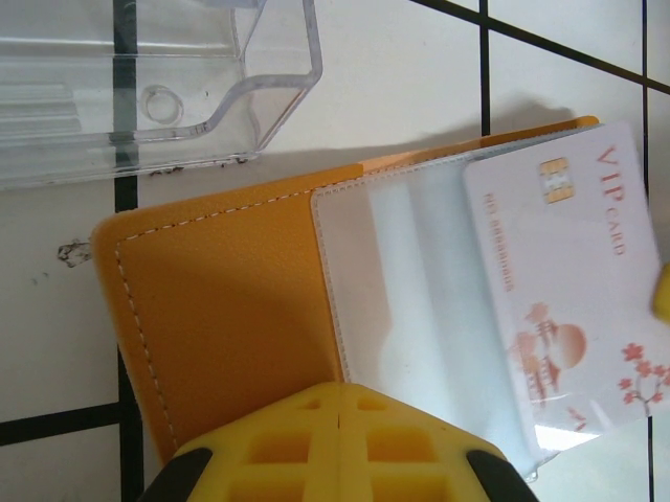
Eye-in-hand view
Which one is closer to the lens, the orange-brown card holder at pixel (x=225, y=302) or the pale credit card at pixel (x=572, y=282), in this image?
The orange-brown card holder

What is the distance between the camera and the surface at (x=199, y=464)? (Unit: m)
0.061 m

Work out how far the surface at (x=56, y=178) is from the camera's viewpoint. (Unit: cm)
7.2 cm

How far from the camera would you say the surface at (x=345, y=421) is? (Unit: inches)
2.9 in

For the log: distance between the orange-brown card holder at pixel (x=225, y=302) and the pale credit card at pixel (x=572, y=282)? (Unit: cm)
9.3 cm

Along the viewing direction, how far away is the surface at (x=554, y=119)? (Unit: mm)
143 mm

